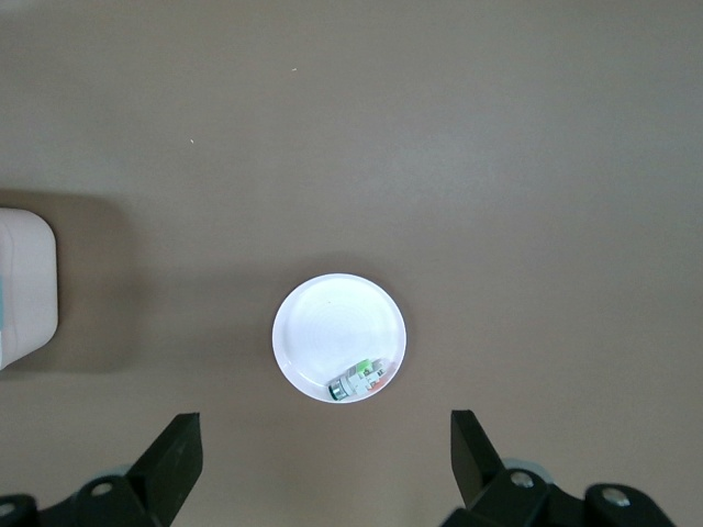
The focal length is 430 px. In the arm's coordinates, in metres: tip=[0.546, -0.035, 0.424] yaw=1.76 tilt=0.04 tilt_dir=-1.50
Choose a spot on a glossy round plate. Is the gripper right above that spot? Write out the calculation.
Glossy round plate: at (337, 321)
Spot straight below the gripper: (355, 273)
Offset right in the image: about -0.026 m
Offset up in the image: about -0.067 m
Image right, in the arm's axes = (cos(yaw), sin(yaw)) = (cos(1.76), sin(1.76)) = (-0.188, 0.982)
Image up, in the arm's axes = (-sin(yaw), cos(yaw)) = (-0.982, -0.188)
Move = offset right * image right + offset up * image up = -0.026 * (-0.188, 0.982) + (-0.067) * (-0.982, -0.188) = (0.071, -0.013) m
Goal = tip + move = (0.546, -0.035) + (0.071, -0.013) = (0.617, -0.048) m
Distance to move = sqrt(0.071^2 + (-0.013)^2) = 0.072 m
Lined up (within 0.02 m)? 0.072 >= 0.02, so no
